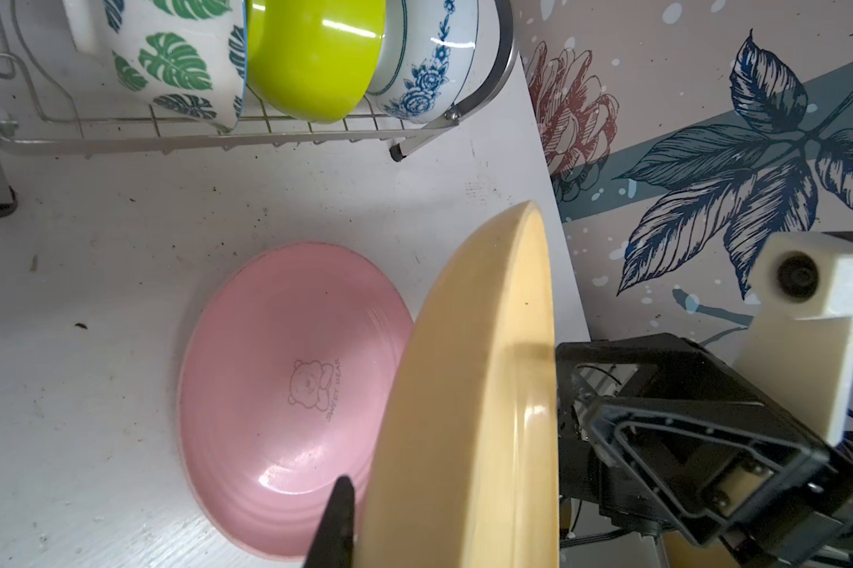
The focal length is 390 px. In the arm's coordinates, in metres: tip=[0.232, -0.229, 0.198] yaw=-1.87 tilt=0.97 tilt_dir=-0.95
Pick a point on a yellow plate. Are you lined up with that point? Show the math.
Yellow plate: pixel (459, 510)
Where the gripper would land if it went straight down: (163, 427)
Error right in the picture ≈ -0.018 m, after correcting for the viewing angle (in raw pixels, the point is right of the landing spot)
Error up in the picture ≈ 0.008 m, after correcting for the viewing angle (in raw pixels, the point is below the landing spot)
Picture right, in the arm's axes = (cos(yaw), sin(yaw)) = (cos(-1.87), sin(-1.87)) = (-0.295, -0.956)
Picture up, in the arm's axes = (-sin(yaw), cos(yaw)) = (0.956, -0.295)
Move = error right × picture right + error up × picture up = -0.018 × (-0.295, -0.956) + 0.008 × (0.956, -0.295) = (0.013, 0.015) m
Target = tip + move = (0.232, -0.229) + (0.013, 0.015) = (0.245, -0.214) m
Distance to move = √(0.013² + 0.015²) = 0.01985 m
Lined up (within 0.02 m)? 0.01985 < 0.02, so yes
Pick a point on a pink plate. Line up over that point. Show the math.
Pink plate: pixel (299, 338)
Where the gripper would land if it went straight down: (163, 427)
Error right in the picture ≈ 0.083 m
Error up in the picture ≈ 0.054 m
Picture right, in the arm's axes = (cos(yaw), sin(yaw)) = (cos(-1.87), sin(-1.87)) = (-0.295, -0.956)
Picture up, in the arm's axes = (-sin(yaw), cos(yaw)) = (0.956, -0.295)
Move = error right × picture right + error up × picture up = 0.083 × (-0.295, -0.956) + 0.054 × (0.956, -0.295) = (0.027, -0.095) m
Target = tip + move = (0.232, -0.229) + (0.027, -0.095) = (0.259, -0.324) m
Distance to move = √(0.027² + (-0.095)²) = 0.099 m
Lined up already (within 0.02 m)? 0.099 ≥ 0.02, so no
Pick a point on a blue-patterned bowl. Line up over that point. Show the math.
Blue-patterned bowl: pixel (429, 40)
Where the gripper would land if it went straight down: (163, 427)
Error right in the picture ≈ 0.091 m
Error up in the picture ≈ 0.220 m
Picture right, in the arm's axes = (cos(yaw), sin(yaw)) = (cos(-1.87), sin(-1.87)) = (-0.295, -0.956)
Picture up, in the arm's axes = (-sin(yaw), cos(yaw)) = (0.956, -0.295)
Move = error right × picture right + error up × picture up = 0.091 × (-0.295, -0.956) + 0.220 × (0.956, -0.295) = (0.183, -0.152) m
Target = tip + move = (0.232, -0.229) + (0.183, -0.152) = (0.415, -0.381) m
Distance to move = √(0.183² + (-0.152)²) = 0.238 m
Lined up already (within 0.02 m)? 0.238 ≥ 0.02, so no
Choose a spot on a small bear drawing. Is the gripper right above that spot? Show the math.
Small bear drawing: pixel (310, 381)
Where the gripper would land if it went straight down: (163, 427)
Error right in the picture ≈ 0.096 m
Error up in the picture ≈ 0.024 m
Picture right, in the arm's axes = (cos(yaw), sin(yaw)) = (cos(-1.87), sin(-1.87)) = (-0.295, -0.956)
Picture up, in the arm's axes = (-sin(yaw), cos(yaw)) = (0.956, -0.295)
Move = error right × picture right + error up × picture up = 0.096 × (-0.295, -0.956) + 0.024 × (0.956, -0.295) = (-0.005, -0.099) m
Target = tip + move = (0.232, -0.229) + (-0.005, -0.099) = (0.227, -0.328) m
Distance to move = √((-0.005)² + (-0.099)²) = 0.099 m
Lined up (within 0.02 m)? 0.099 ≥ 0.02, so no
